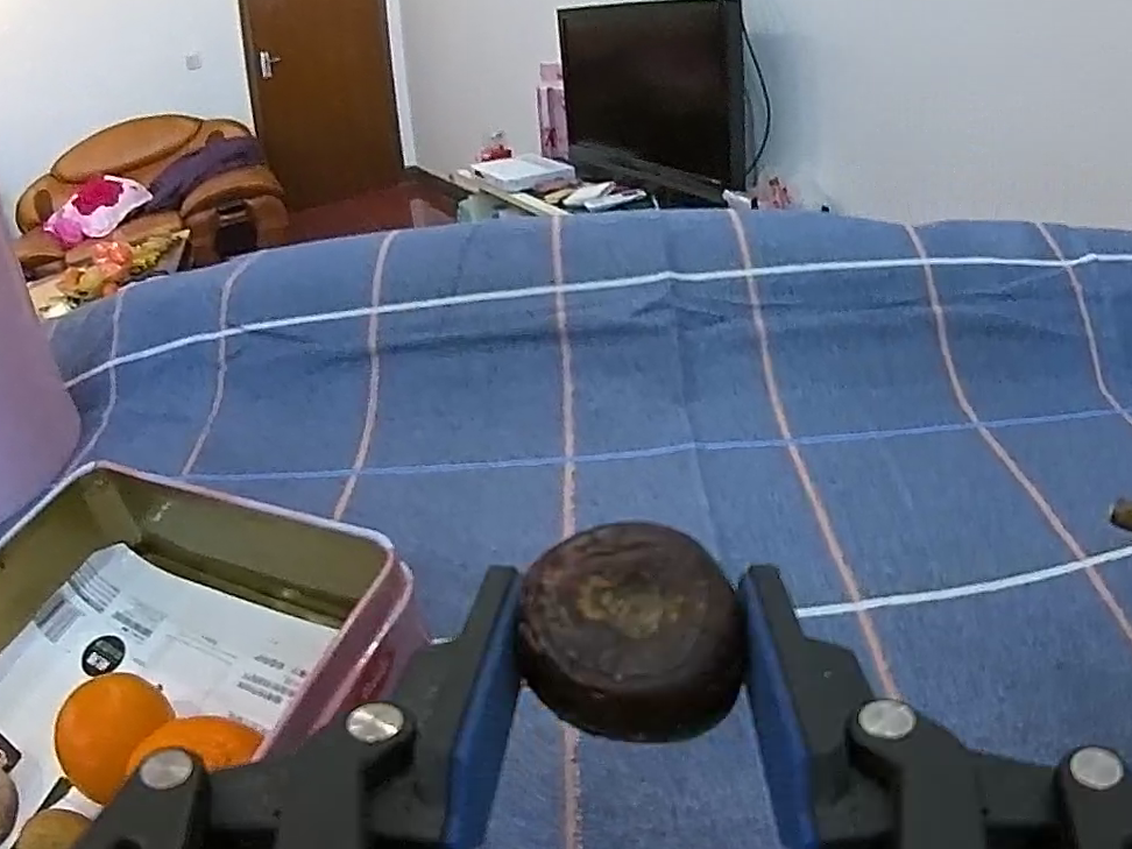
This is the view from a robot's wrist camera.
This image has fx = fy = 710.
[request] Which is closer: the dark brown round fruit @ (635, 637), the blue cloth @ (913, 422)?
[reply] the dark brown round fruit
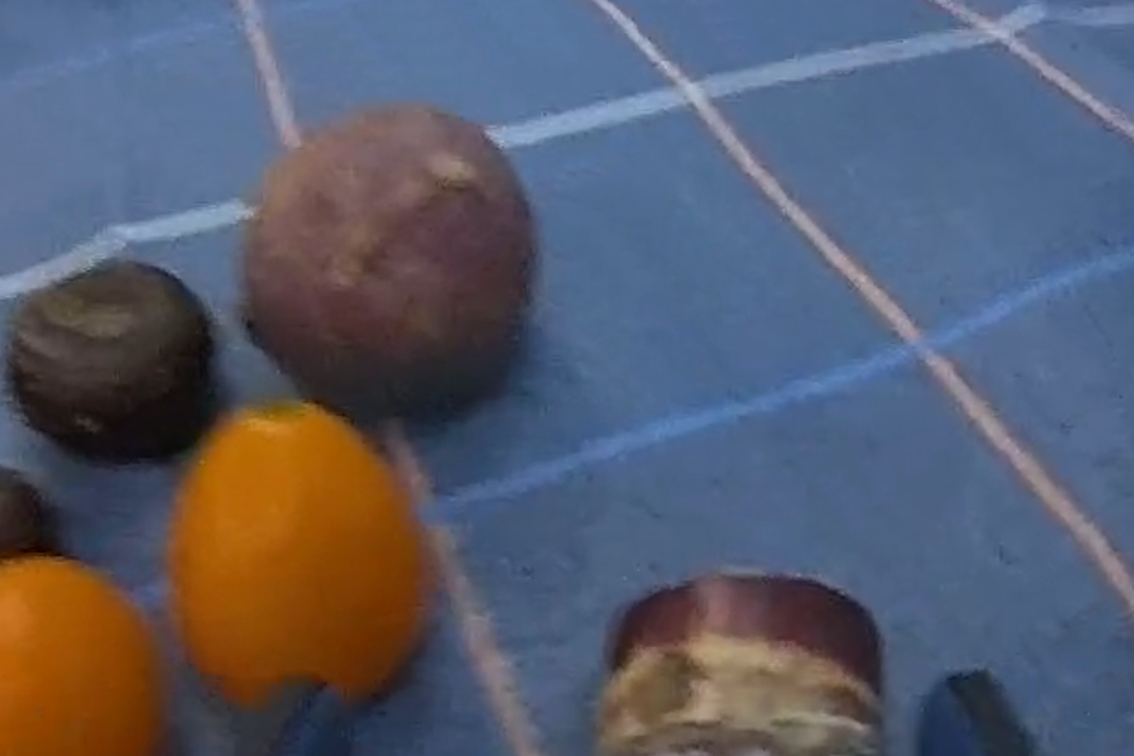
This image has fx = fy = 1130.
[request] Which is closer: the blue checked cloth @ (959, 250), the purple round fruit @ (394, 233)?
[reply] the purple round fruit
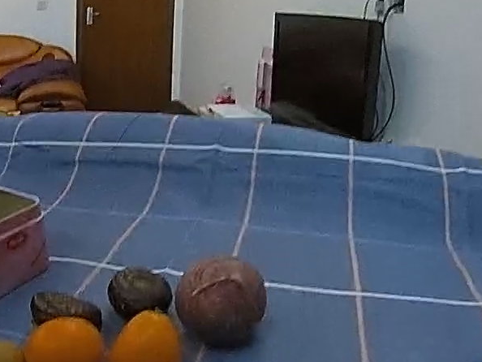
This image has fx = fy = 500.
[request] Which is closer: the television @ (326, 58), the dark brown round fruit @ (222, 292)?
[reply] the dark brown round fruit
